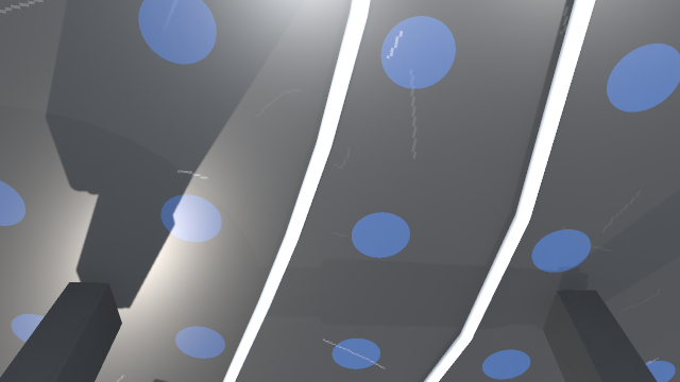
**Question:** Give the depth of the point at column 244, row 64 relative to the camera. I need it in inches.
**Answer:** The depth is 3.5 inches.

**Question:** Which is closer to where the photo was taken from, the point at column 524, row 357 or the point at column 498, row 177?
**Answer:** The nearer one is the point at column 498, row 177.

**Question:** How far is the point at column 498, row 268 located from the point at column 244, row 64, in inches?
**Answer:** It comes to 2.8 inches.

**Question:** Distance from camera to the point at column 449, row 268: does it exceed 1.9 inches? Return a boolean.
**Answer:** True

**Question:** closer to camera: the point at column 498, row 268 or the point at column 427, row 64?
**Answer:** The point at column 427, row 64, it seems.

